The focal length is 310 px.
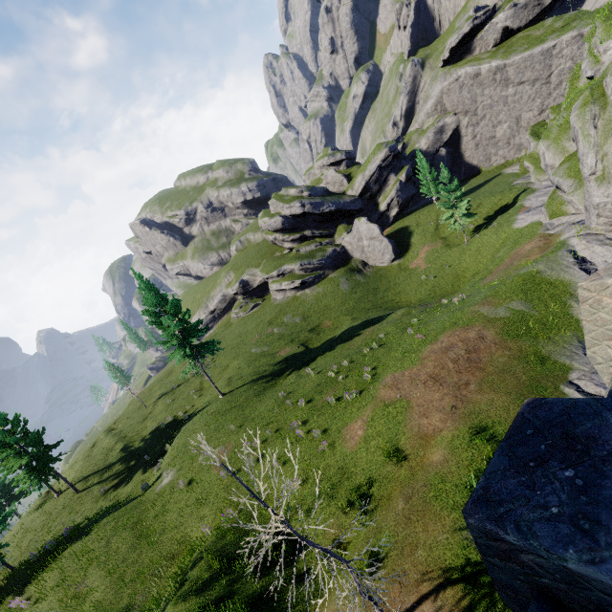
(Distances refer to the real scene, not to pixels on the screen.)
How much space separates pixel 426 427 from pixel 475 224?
38.7 m

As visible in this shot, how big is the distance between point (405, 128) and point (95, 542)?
8080 cm

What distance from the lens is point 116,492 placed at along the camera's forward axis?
1151 inches

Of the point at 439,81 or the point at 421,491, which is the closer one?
the point at 421,491

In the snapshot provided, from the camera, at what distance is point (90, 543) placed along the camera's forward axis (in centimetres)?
2061

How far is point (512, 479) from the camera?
7.83ft

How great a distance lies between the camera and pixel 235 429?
25.1 meters

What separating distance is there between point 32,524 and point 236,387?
2438 centimetres

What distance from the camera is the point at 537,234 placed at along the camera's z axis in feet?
93.2

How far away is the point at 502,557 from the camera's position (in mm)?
2318

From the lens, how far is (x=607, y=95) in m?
20.1

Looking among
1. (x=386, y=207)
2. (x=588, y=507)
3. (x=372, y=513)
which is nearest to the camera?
(x=588, y=507)

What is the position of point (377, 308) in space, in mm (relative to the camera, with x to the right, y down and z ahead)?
(9538, 320, 40969)

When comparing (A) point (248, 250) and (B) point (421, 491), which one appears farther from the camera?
(A) point (248, 250)

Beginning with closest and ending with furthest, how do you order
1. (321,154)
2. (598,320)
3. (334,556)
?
(598,320)
(334,556)
(321,154)

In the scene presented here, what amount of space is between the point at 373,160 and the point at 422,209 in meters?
12.5

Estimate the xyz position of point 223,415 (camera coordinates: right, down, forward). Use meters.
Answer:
(-7.66, 10.14, 28.33)

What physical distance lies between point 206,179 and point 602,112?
77.3 metres

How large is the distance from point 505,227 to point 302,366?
2816 cm

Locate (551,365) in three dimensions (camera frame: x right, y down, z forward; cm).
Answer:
(1231, 300, 1536)

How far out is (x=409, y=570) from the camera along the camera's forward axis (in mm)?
10148

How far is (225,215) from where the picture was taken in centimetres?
7650

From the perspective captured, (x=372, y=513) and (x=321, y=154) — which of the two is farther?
(x=321, y=154)
